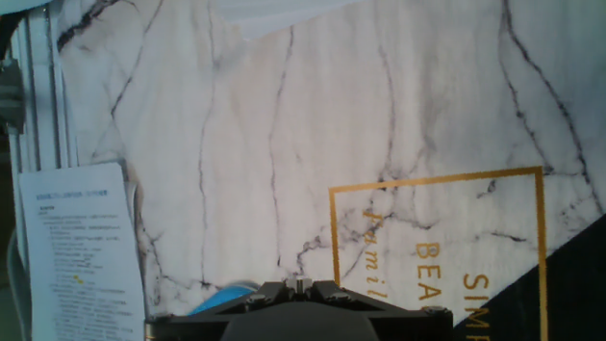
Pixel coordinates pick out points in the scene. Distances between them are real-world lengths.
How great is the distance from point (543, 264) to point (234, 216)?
293 millimetres

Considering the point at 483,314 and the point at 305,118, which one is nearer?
the point at 483,314

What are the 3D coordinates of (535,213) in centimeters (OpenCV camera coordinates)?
(15.3, 2.8, 28.7)

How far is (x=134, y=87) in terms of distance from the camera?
52.6cm

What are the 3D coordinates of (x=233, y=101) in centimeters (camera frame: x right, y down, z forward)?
(-7.0, -6.9, 43.4)

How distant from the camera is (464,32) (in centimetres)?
29.2

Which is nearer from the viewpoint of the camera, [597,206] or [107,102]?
[597,206]

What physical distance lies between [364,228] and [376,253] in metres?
0.02

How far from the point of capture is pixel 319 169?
386mm

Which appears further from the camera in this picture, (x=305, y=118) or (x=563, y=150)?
(x=305, y=118)

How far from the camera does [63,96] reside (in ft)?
1.72

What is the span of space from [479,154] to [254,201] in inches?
8.93

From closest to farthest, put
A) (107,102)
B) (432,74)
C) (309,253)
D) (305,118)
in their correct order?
(432,74) < (305,118) < (309,253) < (107,102)

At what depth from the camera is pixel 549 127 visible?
0.895 ft

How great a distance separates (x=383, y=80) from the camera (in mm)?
333

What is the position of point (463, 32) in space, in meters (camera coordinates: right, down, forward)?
(0.108, -0.093, 0.293)

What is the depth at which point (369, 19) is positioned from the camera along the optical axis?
331mm

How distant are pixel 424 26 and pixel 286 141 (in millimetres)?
158

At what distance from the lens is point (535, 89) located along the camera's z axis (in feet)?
0.90

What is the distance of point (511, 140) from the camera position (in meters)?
0.29

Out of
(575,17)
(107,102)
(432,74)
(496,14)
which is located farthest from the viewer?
(107,102)

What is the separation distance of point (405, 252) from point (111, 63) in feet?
1.36

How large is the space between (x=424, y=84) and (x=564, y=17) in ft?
0.30
